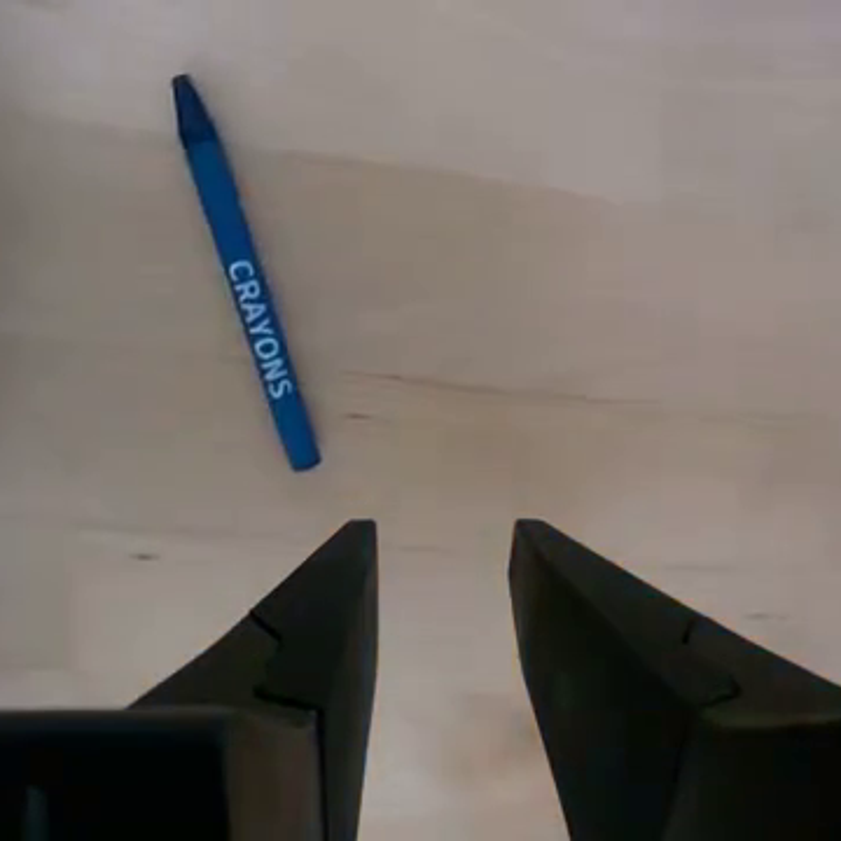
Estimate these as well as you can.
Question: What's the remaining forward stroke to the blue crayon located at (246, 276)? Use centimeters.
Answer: Roughly 6.6 centimeters

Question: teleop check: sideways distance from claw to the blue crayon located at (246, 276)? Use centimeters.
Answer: Left 3.6 centimeters

